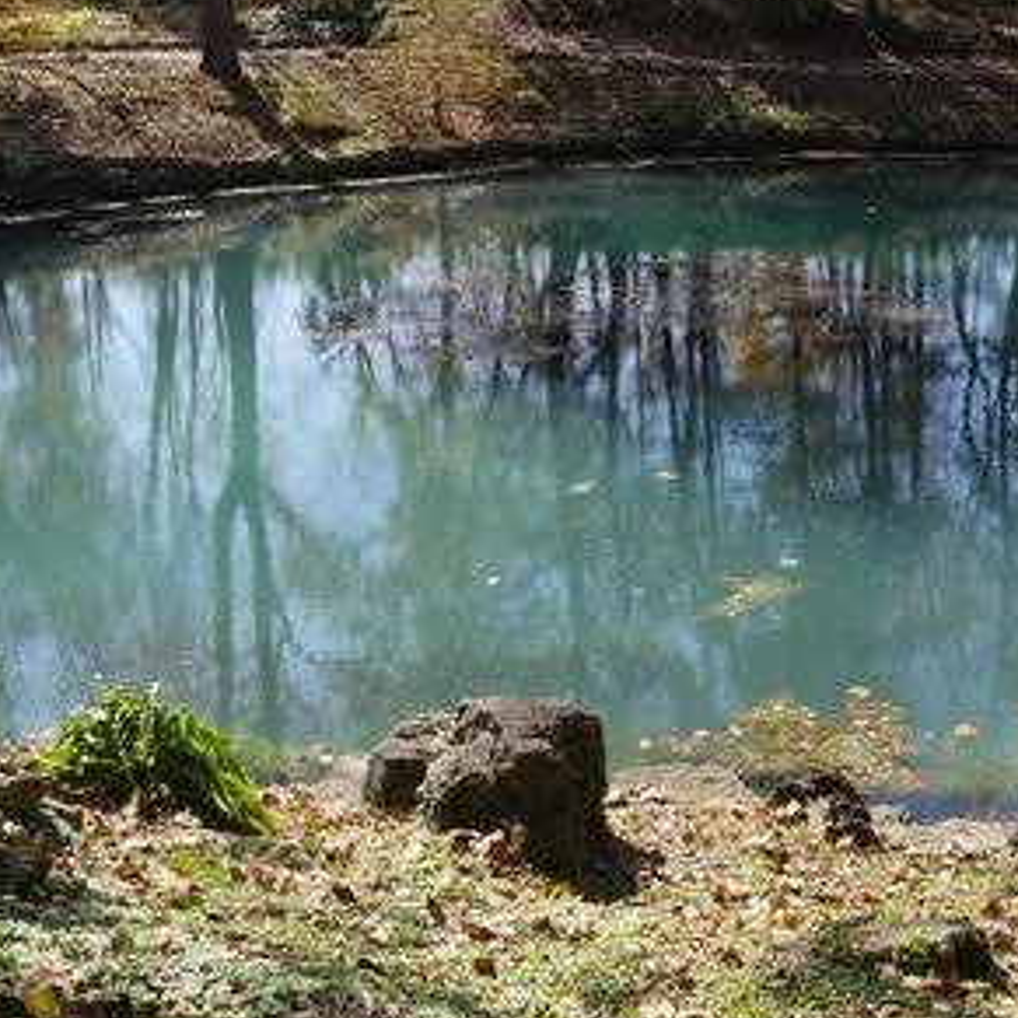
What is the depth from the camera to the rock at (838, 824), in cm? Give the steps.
Opposite edges: (807, 816), (874, 824)
Actual span across the view ≈ 27.4 cm
Span in pixels = √((874 − 807)² + (824 − 816)²) = 67 px
Focal length ≈ 1770 px
Depth = focal length × actual span / span in pixels = 1770 × 27.4 / 67 = 723.9 cm
